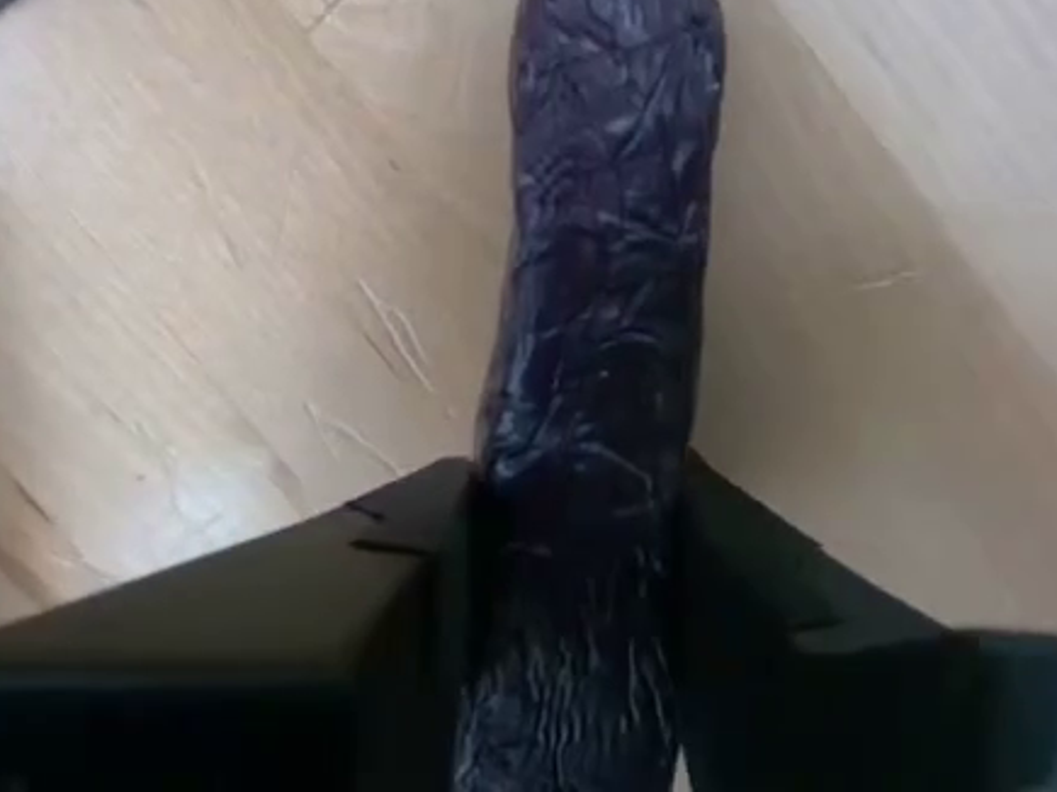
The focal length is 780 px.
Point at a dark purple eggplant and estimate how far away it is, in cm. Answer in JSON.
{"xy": [615, 49], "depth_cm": 7.7}
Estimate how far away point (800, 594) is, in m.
0.064
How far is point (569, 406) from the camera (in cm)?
8.1
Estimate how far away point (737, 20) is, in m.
0.085
